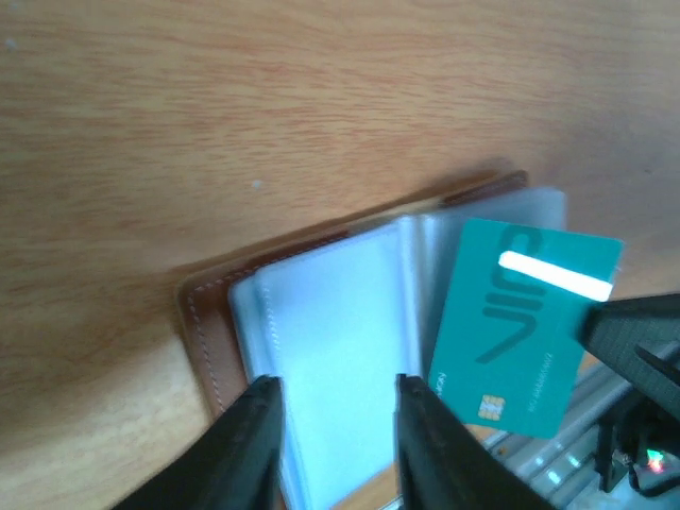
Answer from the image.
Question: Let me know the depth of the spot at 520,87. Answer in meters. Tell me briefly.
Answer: The spot at 520,87 sits 0.187 m from the camera.

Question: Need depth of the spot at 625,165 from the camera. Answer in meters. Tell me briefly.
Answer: The distance between the lens and the spot at 625,165 is 0.267 m.

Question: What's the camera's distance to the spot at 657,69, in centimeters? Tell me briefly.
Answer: The spot at 657,69 sits 27.2 cm from the camera.

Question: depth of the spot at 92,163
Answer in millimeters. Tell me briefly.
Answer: The spot at 92,163 appears at a camera distance of 95 mm.

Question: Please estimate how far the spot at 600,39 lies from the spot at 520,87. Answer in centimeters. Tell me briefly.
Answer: The spot at 600,39 and the spot at 520,87 are 8.0 cm apart.

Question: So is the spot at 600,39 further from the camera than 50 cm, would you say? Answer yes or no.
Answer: No

